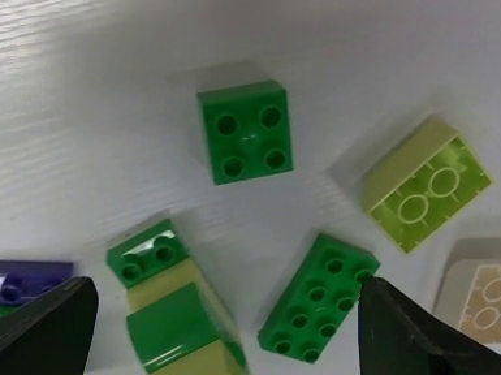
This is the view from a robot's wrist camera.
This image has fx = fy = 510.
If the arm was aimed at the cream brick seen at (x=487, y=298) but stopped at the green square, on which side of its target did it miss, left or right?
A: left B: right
A: left
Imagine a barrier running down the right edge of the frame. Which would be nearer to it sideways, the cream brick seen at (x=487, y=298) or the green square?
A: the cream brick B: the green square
A: the cream brick
